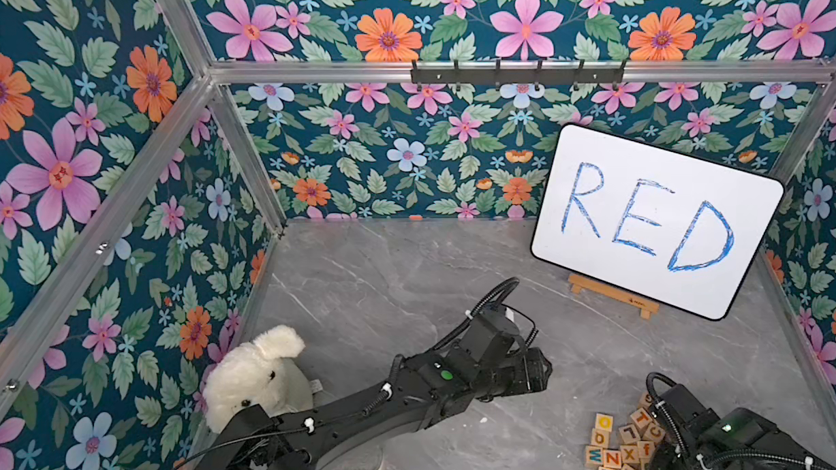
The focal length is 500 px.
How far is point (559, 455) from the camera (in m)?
0.875
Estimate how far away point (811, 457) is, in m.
0.544
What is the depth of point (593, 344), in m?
1.016
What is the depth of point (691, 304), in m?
0.975
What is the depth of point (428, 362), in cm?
63.0
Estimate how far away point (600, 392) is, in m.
0.948
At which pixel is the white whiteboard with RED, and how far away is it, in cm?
(690, 248), 95.1 cm
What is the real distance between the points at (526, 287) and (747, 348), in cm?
46.7
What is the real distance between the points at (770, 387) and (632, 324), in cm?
27.9
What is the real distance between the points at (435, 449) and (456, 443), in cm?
3.8
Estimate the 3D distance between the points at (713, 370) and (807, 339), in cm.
26.9
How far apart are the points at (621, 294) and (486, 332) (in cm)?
48.0
